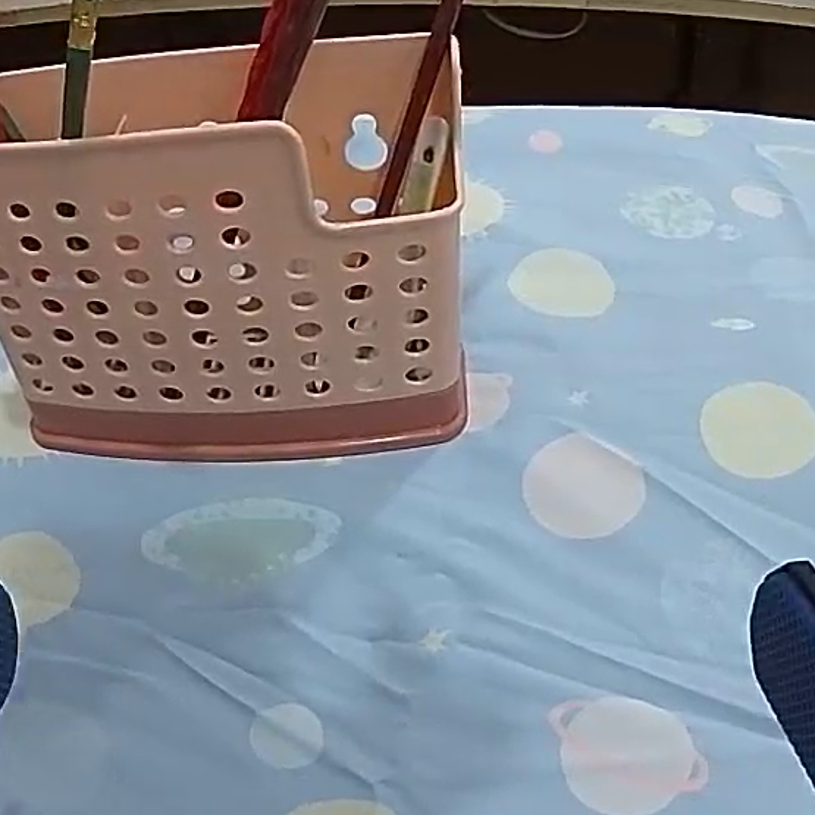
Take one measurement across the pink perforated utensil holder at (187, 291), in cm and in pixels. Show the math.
Actual span ≈ 16.0 cm
Edge pixels: (186, 52), (218, 459)
Span in the image = sqrt((218 - 186)^2 + (459 - 52)^2) = 408 px
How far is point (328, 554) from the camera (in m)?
0.323
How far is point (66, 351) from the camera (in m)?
0.335
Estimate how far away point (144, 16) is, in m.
0.770
